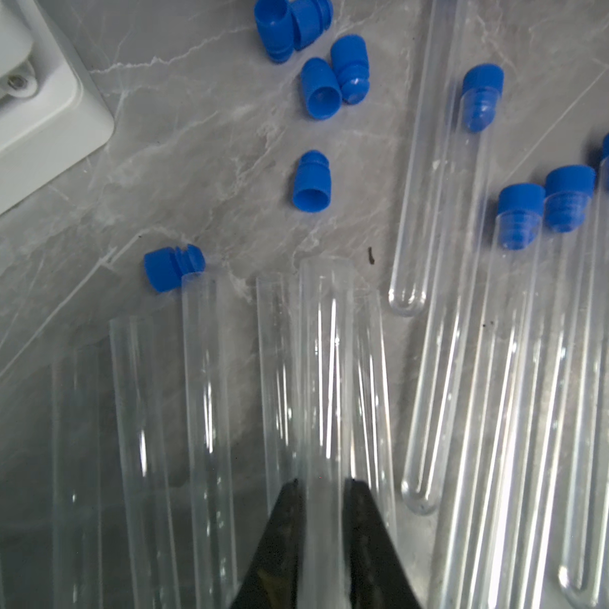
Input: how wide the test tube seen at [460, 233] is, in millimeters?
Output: 16 mm
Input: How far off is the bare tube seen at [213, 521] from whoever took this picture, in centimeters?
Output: 13.0 cm
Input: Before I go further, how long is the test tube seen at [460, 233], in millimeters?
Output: 164 mm
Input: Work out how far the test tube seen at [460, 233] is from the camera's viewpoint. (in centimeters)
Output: 13.9 cm
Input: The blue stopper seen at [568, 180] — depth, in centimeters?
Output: 12.6 cm
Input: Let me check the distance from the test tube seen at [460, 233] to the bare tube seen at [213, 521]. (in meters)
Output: 0.143 m
